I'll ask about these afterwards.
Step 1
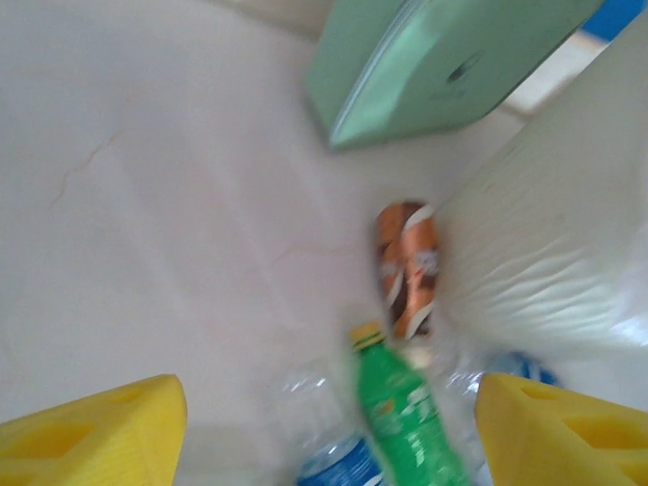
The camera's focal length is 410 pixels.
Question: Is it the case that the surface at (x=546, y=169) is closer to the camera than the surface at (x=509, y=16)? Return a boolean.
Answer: True

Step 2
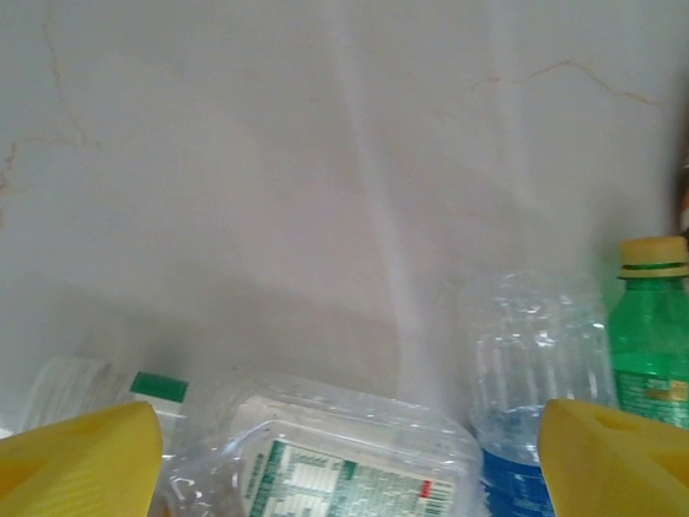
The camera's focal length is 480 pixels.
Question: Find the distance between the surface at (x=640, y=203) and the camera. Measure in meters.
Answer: 0.28

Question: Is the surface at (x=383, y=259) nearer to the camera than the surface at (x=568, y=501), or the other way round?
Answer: surface at (x=568, y=501)

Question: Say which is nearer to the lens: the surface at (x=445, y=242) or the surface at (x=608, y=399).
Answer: surface at (x=608, y=399)

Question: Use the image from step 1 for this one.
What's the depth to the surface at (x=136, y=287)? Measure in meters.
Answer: 0.36

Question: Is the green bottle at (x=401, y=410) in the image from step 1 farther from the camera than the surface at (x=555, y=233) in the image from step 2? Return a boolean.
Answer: True

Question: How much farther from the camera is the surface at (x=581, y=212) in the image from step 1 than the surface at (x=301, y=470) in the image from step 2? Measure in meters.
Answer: 0.11

